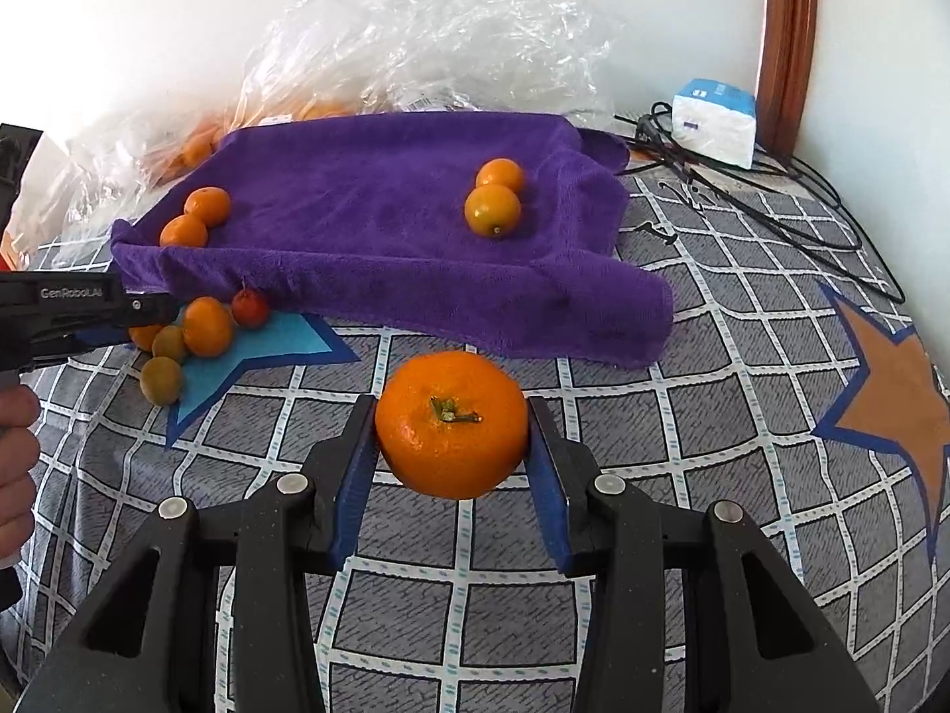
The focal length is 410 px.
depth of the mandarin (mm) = 91
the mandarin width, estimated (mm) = 38
